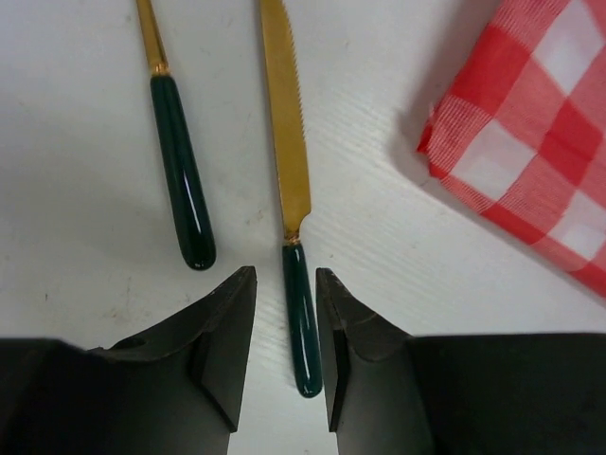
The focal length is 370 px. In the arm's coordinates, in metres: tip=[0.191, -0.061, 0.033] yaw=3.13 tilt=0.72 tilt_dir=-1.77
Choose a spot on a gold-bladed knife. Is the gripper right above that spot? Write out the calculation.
Gold-bladed knife: at (289, 191)
Spot straight below the gripper: (284, 258)
Offset right in the picture ≈ 0.003 m
Offset up in the picture ≈ 0.031 m
Picture right, in the arm's axes = (cos(yaw), sin(yaw)) = (cos(3.13), sin(3.13)) = (-1.000, 0.012)
Picture up, in the arm's axes = (-sin(yaw), cos(yaw)) = (-0.012, -1.000)
Move = offset right * picture right + offset up * picture up = 0.003 * (-1.000, 0.012) + 0.031 * (-0.012, -1.000) = (-0.003, -0.031) m
Target = tip + move = (0.191, -0.061) + (-0.003, -0.031) = (0.188, -0.092) m
Distance to move = sqrt((-0.003)^2 + (-0.031)^2) = 0.031 m
Lined up (within 0.02 m)? 0.031 >= 0.02, so no
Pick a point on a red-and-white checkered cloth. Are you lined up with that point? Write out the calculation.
Red-and-white checkered cloth: at (530, 142)
Spot straight below the gripper: (284, 258)
Offset right in the picture ≈ 0.107 m
Offset up in the picture ≈ 0.052 m
Picture right, in the arm's axes = (cos(yaw), sin(yaw)) = (cos(3.13), sin(3.13)) = (-1.000, 0.012)
Picture up, in the arm's axes = (-sin(yaw), cos(yaw)) = (-0.012, -1.000)
Move = offset right * picture right + offset up * picture up = 0.107 * (-1.000, 0.012) + 0.052 * (-0.012, -1.000) = (-0.108, -0.051) m
Target = tip + move = (0.191, -0.061) + (-0.108, -0.051) = (0.083, -0.112) m
Distance to move = sqrt((-0.108)^2 + (-0.051)^2) = 0.119 m
Lined up (within 0.02 m)? 0.119 >= 0.02, so no
